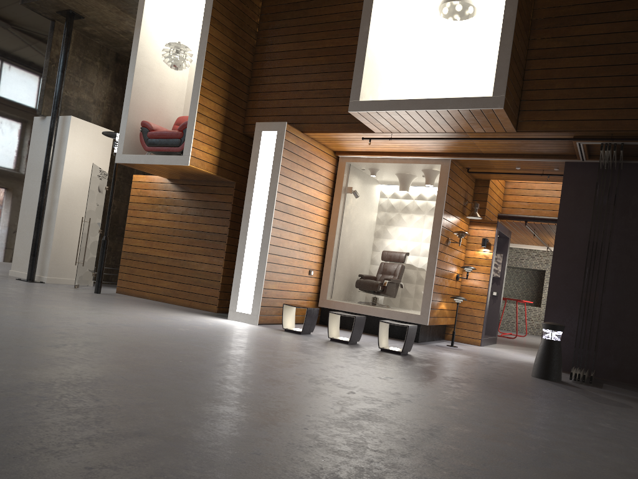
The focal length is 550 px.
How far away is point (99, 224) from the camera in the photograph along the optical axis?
36.6ft

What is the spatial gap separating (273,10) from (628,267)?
6.81 m

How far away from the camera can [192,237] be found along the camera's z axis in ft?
31.6

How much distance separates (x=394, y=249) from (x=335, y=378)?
6486 millimetres

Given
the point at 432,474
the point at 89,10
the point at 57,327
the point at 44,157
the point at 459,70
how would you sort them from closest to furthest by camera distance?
the point at 432,474 < the point at 57,327 < the point at 459,70 < the point at 89,10 < the point at 44,157

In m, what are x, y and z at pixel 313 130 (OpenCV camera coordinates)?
(-0.09, -2.14, 8.64)

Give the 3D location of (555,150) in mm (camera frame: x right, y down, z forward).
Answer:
(3317, -1632, 7741)

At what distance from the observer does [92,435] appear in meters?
2.48

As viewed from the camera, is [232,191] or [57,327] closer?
[57,327]

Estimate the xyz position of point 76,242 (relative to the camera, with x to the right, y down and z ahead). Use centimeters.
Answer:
(-478, -49, 1089)

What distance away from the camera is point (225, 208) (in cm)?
935

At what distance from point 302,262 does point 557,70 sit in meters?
4.65

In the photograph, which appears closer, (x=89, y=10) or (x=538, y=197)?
(x=89, y=10)

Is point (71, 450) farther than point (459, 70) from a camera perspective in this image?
No

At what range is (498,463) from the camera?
294cm

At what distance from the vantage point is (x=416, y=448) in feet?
9.83

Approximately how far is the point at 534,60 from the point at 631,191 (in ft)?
7.69

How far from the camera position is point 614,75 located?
21.9 feet

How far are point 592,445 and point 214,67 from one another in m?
7.32

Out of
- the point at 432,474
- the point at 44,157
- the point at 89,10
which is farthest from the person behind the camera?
the point at 44,157

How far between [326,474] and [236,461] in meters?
0.40

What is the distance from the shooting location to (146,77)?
363 inches

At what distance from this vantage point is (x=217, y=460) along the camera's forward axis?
7.85ft
